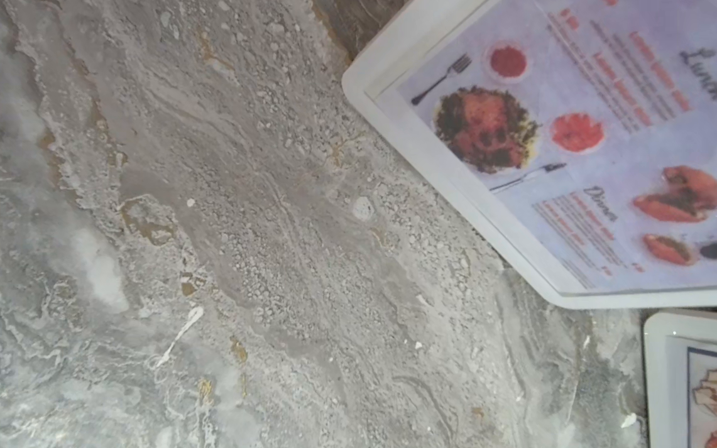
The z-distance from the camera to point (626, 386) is 26.6 centimeters.
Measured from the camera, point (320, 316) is 19.1 centimeters away.
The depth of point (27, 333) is 14.7 centimeters.
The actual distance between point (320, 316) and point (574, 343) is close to 15.3 centimeters.
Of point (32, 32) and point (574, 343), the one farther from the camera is point (574, 343).
